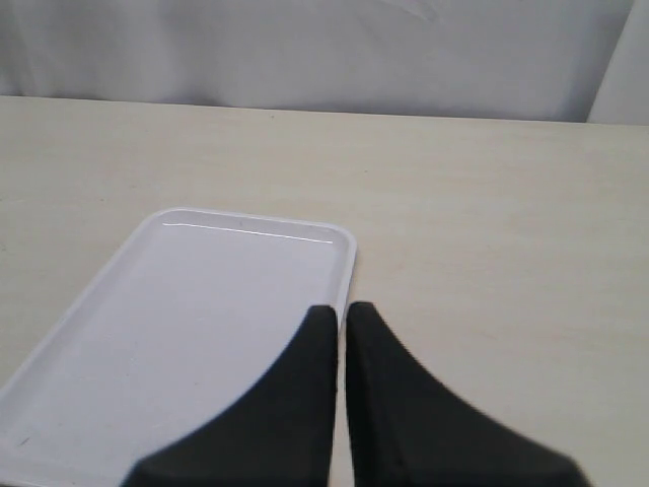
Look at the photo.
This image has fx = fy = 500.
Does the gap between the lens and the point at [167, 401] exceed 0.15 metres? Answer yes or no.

Yes.

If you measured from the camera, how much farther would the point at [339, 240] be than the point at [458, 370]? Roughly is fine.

0.10 metres.

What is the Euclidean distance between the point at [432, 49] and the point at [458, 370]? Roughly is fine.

0.43 metres.

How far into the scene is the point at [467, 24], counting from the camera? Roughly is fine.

0.60 metres.

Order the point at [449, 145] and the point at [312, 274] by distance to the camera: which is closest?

The point at [312, 274].

